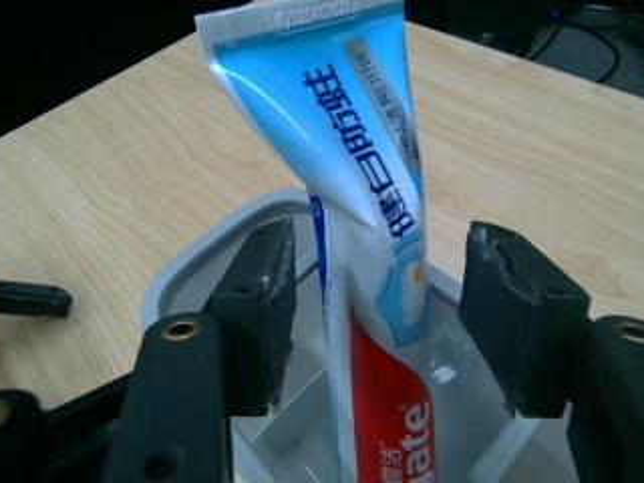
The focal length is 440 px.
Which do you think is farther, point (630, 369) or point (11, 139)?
point (11, 139)

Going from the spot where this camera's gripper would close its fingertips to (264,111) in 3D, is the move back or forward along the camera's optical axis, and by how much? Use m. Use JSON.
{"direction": "back", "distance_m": 0.021}

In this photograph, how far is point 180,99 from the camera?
42.6cm

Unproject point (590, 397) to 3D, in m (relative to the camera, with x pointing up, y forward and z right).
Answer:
(-0.024, 0.065, 0.042)

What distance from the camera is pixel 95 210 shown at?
0.350 m

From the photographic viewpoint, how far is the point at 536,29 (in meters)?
1.481

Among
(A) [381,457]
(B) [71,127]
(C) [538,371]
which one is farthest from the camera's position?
(B) [71,127]

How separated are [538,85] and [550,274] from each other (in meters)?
0.337

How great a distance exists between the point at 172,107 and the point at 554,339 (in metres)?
0.417

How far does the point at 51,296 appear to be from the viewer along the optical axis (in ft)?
0.899

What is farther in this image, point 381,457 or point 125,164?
point 125,164

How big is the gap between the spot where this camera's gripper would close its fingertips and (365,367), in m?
0.026

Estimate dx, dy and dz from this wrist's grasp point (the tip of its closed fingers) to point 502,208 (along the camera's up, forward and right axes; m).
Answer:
(0.028, 0.170, 0.104)

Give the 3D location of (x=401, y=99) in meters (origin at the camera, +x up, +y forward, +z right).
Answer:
(0.035, 0.107, 0.020)

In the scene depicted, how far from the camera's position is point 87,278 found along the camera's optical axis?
0.308 m

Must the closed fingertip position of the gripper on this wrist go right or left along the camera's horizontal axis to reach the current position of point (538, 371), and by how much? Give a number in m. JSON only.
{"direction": "right", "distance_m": 0.022}

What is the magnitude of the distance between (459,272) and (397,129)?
173mm

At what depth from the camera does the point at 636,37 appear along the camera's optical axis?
1414mm

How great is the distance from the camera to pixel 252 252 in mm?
91

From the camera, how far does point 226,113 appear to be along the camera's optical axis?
15.73 inches

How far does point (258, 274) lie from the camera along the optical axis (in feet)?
0.267

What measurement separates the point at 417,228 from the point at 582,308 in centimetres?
4.3

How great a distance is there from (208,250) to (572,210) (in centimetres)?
23.2

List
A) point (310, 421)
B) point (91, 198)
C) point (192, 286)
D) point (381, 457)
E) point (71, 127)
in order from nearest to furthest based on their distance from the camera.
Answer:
point (381, 457), point (192, 286), point (310, 421), point (91, 198), point (71, 127)

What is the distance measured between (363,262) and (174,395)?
55 mm

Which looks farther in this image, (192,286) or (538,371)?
(192,286)

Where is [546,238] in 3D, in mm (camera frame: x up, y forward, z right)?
(2, 262, 138)
